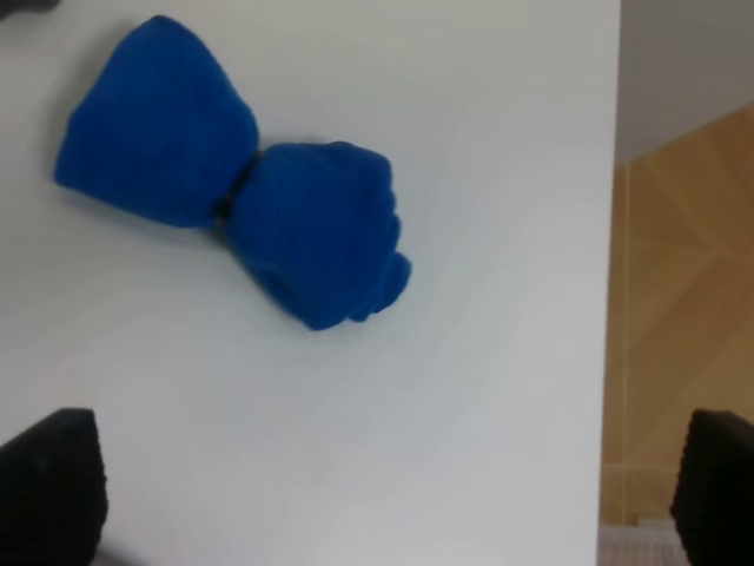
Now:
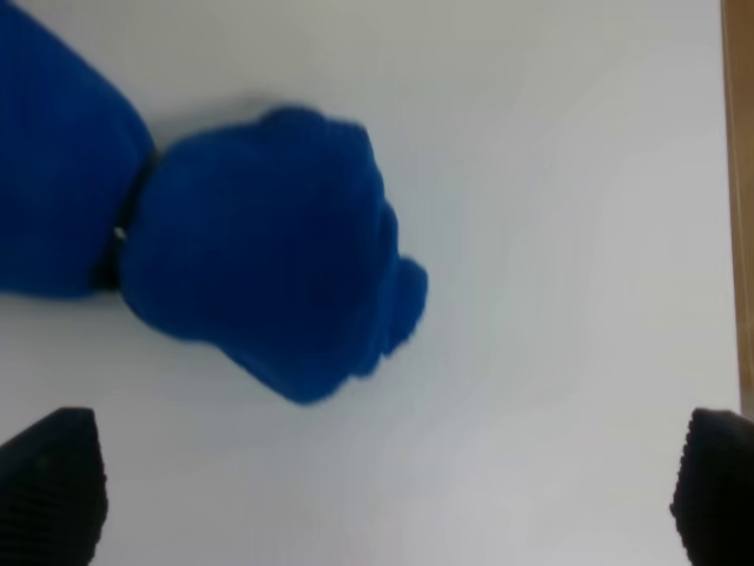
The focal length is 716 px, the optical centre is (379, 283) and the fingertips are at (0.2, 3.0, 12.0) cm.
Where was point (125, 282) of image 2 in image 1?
[233, 219]
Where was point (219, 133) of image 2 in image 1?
[304, 147]
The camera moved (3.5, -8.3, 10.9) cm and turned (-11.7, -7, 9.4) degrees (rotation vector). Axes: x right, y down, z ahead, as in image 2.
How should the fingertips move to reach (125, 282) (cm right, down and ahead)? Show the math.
Match in image 1: (233, 219)
Lens distortion: small
With the camera's turn undone = (233, 219) rotated by (11.7, 7, -9.4) degrees = (298, 88)
Shift in y = 88 − 282 = -194 px
Pixels from centre = 88 − 283 = -195 px
Depth = (focal length × move down − pixels from centre × move ahead) ÷ shift = (716 × (-8.3) − (-195) × 10.9) ÷ (-194) = (-5942.8 − (-2125.5)) ÷ (-194) = -3817.3 ÷ (-194) = 19.7 cm
Right of the camera = (x − centre x) × depth ÷ focal length = (125 − 379) × 19.7 ÷ 716 = -7.0 cm
Down from the camera = (y − centre y) × depth ÷ focal length = (282 − 283) × 19.7 ÷ 716 = 0.0 cm
Offset = (right, down, depth) − fingertips = (-7.0, 0.0, 19.7) − (0.2, 3.0, 12.0) = (-7.2, -3.0, 7.7) cm
Is that point where the fingertips would close? no
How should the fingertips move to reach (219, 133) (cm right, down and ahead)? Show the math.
Match in image 1: (304, 147)
Lens distortion: small
With the camera's turn undone = (304, 147) rotated by (11.7, 7, -9.4) degrees = (355, -3)
Shift in x = 355 − 219 = 136 px
Pixels from centre = 355 − 379 = -24 px
Depth = (focal length × move right − pixels from centre × move ahead) ÷ shift = (716 × 3.5 − (-24) × 10.9) ÷ 136 = (2506 − (-261.6)) ÷ 136 = 2767.6 ÷ 136 = 20.3 cm
Right of the camera = (x − centre x) × depth ÷ focal length = (219 − 379) × 20.3 ÷ 716 = -4.5 cm
Down from the camera = (y − centre y) × depth ÷ focal length = (133 − 283) × 20.3 ÷ 716 = -4.3 cm
Offset = (right, down, depth) − fingertips = (-4.5, -4.3, 20.3) − (0.2, 3.0, 12.0) = (-4.7, -7.3, 8.3) cm
Is that point where the fingertips would close? no
